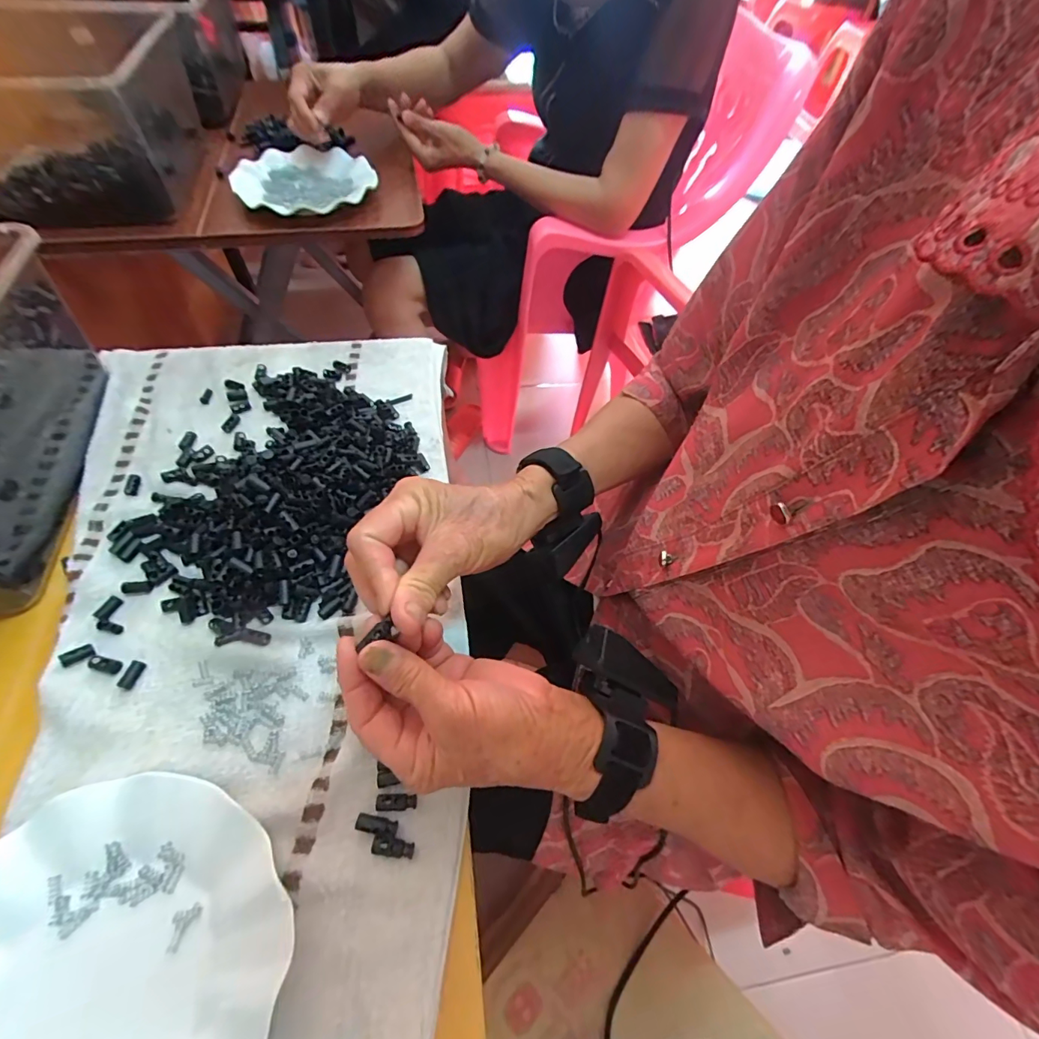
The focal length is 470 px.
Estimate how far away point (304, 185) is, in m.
0.636
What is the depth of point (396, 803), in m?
0.287
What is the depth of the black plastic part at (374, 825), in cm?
28.1
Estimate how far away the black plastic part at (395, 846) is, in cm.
27.6
